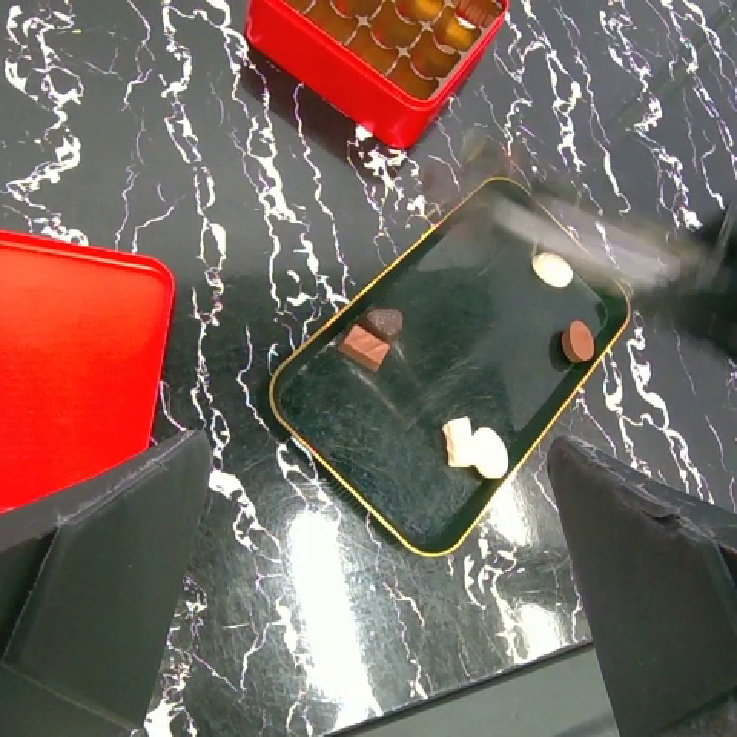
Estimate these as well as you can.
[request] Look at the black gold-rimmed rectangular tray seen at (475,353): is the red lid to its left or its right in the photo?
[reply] left
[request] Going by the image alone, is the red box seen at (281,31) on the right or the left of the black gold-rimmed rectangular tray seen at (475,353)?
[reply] left
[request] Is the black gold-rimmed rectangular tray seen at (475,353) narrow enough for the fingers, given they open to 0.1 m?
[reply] no
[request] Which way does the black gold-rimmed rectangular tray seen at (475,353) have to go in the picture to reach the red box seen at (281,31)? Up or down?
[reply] up
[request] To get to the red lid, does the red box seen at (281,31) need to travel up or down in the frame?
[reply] down
